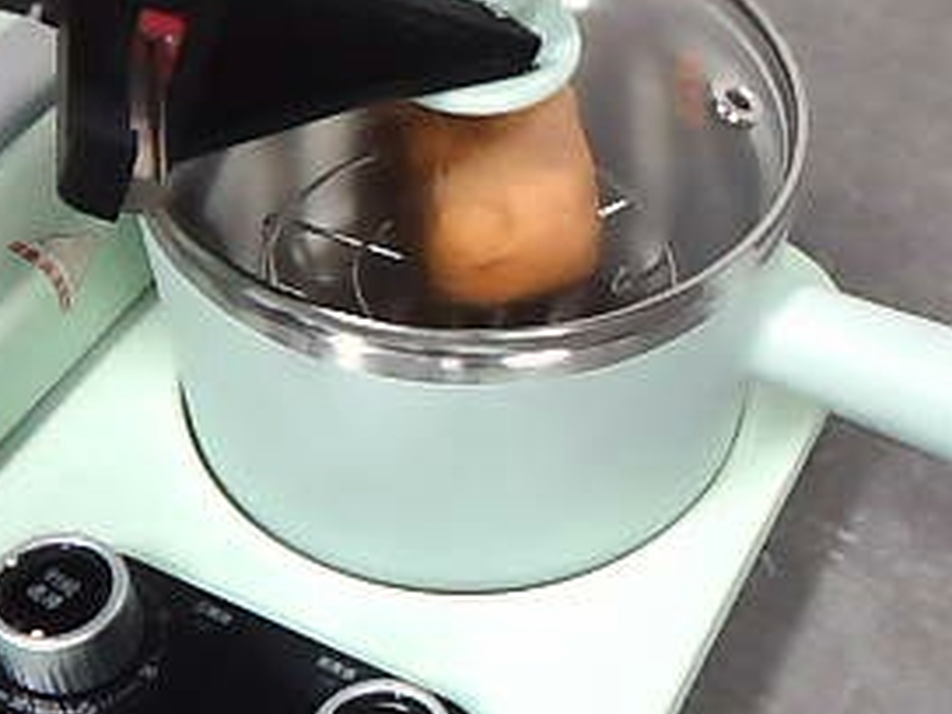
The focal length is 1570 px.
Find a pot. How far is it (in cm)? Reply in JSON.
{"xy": [435, 449], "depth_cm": 34.6}
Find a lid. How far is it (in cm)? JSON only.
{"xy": [288, 225], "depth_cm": 41.5}
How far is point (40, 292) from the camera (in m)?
0.402
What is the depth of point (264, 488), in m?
0.384
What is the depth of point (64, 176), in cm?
30.5
